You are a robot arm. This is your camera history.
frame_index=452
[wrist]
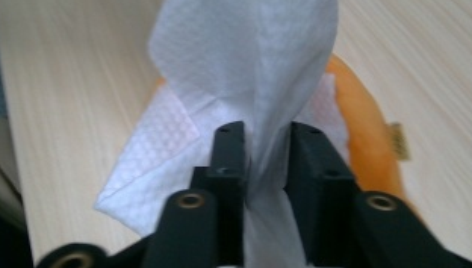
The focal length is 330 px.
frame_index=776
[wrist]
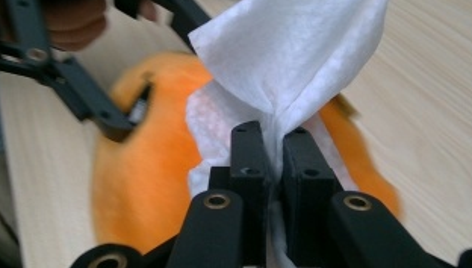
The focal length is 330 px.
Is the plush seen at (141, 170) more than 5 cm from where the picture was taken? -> yes
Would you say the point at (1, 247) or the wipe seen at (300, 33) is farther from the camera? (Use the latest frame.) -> the point at (1, 247)
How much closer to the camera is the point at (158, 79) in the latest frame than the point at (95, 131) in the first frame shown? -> 11.2 cm
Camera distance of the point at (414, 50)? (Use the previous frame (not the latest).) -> 25.6 cm
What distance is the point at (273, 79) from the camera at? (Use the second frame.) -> 10.5 cm
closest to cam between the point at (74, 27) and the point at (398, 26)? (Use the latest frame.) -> the point at (74, 27)
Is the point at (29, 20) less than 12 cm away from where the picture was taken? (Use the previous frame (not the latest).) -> no
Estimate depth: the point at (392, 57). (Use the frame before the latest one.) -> 25.5 cm
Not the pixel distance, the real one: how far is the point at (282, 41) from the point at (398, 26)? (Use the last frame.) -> 23.9 cm
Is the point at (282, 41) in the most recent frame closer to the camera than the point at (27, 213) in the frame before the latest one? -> yes
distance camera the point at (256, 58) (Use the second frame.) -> 10.6 cm
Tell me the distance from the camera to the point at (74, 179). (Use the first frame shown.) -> 22.4 cm
